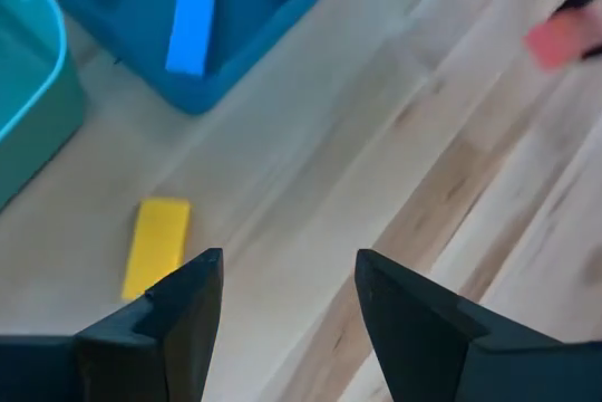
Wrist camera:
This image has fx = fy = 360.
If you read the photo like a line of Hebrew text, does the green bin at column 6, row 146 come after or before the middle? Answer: After.
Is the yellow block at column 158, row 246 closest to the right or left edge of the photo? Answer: Left.
